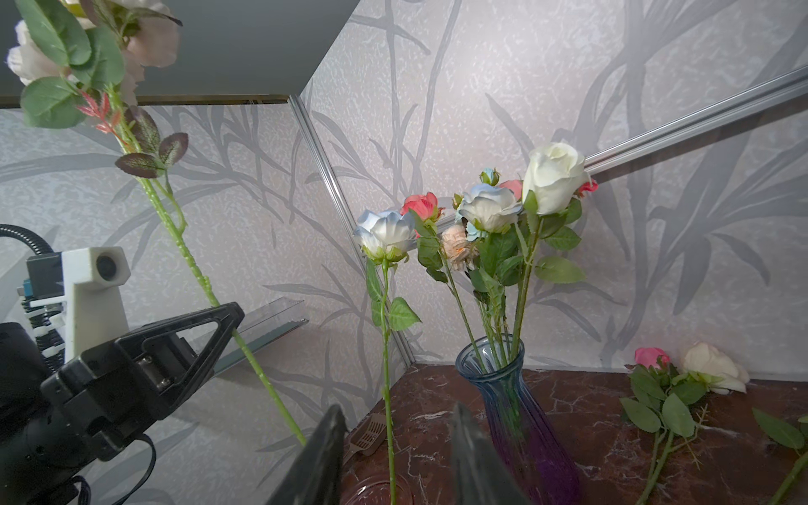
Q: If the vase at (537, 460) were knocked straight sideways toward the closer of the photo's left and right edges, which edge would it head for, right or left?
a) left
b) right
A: b
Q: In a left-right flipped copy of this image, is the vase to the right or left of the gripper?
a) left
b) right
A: a
